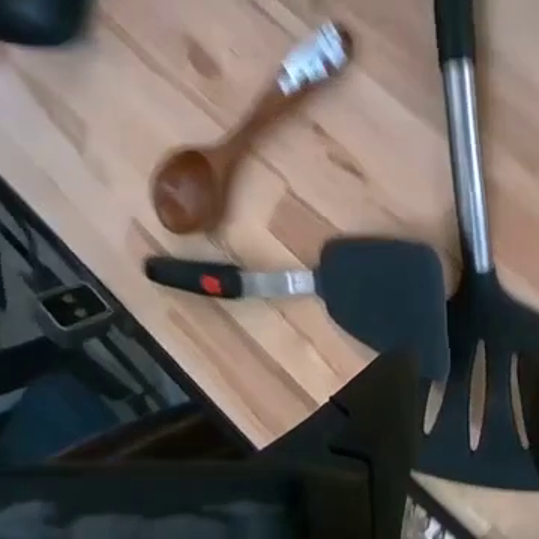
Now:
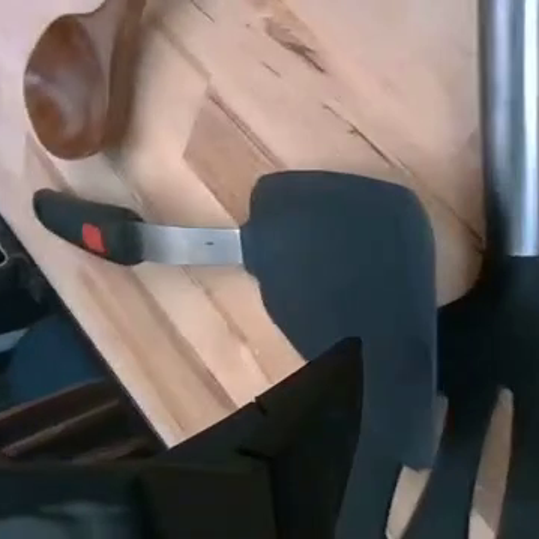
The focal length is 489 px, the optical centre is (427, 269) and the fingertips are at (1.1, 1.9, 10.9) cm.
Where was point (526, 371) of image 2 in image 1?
[491, 330]
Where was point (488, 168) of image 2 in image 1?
[461, 229]
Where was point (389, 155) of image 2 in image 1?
[403, 222]
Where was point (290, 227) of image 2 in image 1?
[353, 271]
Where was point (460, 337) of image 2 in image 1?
[454, 317]
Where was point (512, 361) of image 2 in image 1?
[483, 325]
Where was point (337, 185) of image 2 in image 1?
[384, 246]
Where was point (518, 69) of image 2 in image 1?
[472, 181]
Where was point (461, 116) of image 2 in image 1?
[443, 201]
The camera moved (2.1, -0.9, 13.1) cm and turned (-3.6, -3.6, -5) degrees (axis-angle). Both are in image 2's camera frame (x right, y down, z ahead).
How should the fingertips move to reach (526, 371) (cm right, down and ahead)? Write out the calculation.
Same point in image 1: (491, 330)
Lens distortion: small
With the camera's turn undone = (491, 330) rotated by (3.6, 3.6, 5) degrees = (518, 306)
Disparity in y = 306 - 371 = -65 px
Pixels from centre = 306 - 269 = 37 px
Depth = (focal length * move down - pixels from centre * move ahead) / disparity = (489 * (-0.9) - 37 * 13.1) / (-65) = (-440.1 - 484.7) / (-65) = -924.8 / (-65) = 14.2 cm
Right of the camera = (x - centre x) * depth / focal length = (526 - 427) * 14.2 / 489 = 2.9 cm
Down from the camera = (y - centre y) * depth / focal length = (371 - 269) * 14.2 / 489 = 3.0 cm
Offset = (right, down, depth) - fingertips = (2.9, 3.0, 14.2) - (1.1, 1.9, 10.9) = (1.8, 1.1, 3.3) cm
Is that point where the fingertips would close? no
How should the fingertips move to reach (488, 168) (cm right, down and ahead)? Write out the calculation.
Same point in image 1: (461, 229)
Lens distortion: small
With the camera's turn undone = (461, 229) rotated by (3.6, 3.6, 5) degrees = (497, 202)
Disparity in y = 202 - 168 = 34 px
Pixels from centre = 202 - 269 = -67 px
Depth = (focal length * move down - pixels from centre * move ahead) / disparity = (489 * (-0.9) - (-67) * 13.1) / 34 = (-440.1 - (-877.7)) / 34 = 437.6 / 34 = 12.9 cm
Right of the camera = (x - centre x) * depth / focal length = (488 - 427) * 12.9 / 489 = 1.6 cm
Down from the camera = (y - centre y) * depth / focal length = (168 - 269) * 12.9 / 489 = -2.7 cm
Offset = (right, down, depth) - fingertips = (1.6, -2.7, 12.9) - (1.1, 1.9, 10.9) = (0.5, -4.6, 2.0) cm
Is that point where the fingertips would close? no
